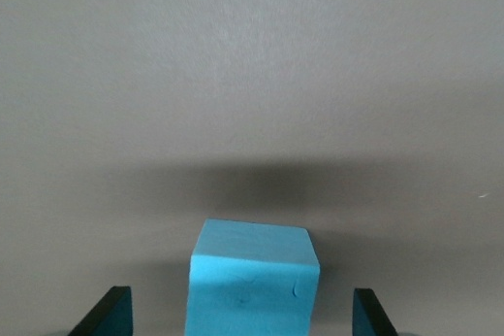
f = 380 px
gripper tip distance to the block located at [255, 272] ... 0.014 metres
